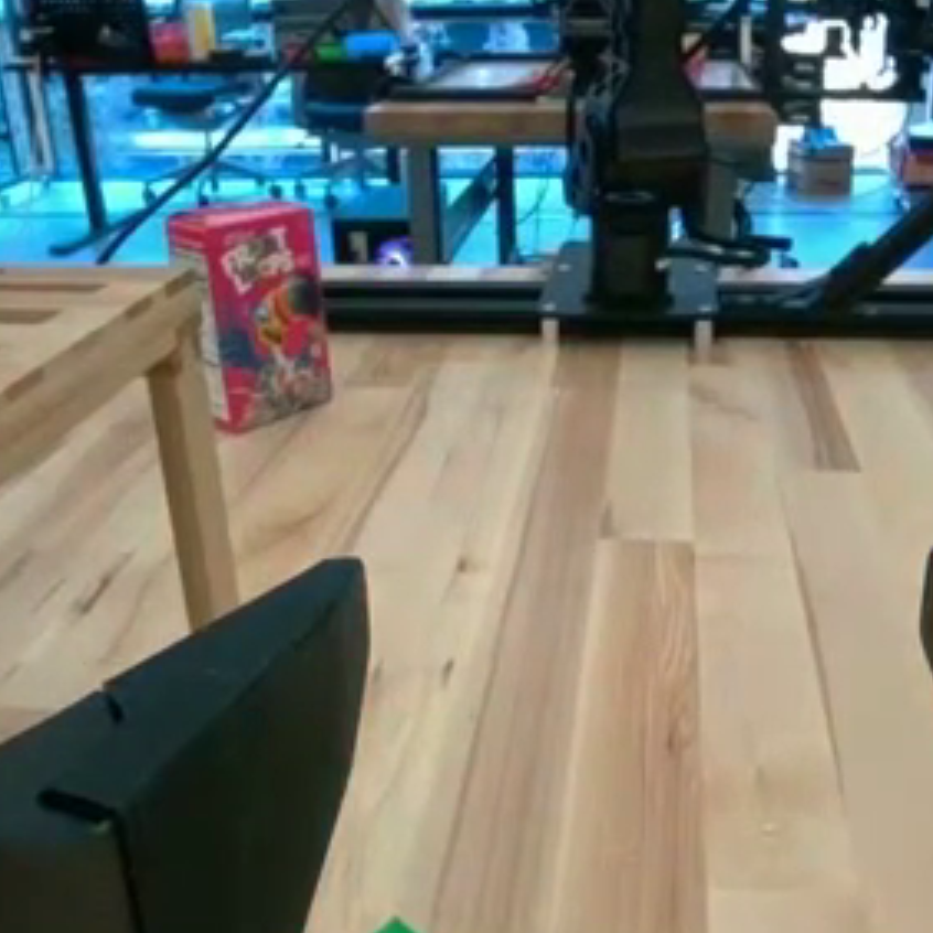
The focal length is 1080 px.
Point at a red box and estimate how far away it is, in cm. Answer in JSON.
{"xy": [249, 246], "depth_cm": 60.1}
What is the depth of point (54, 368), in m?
0.238
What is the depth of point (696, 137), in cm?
72.1
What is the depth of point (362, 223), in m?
3.151
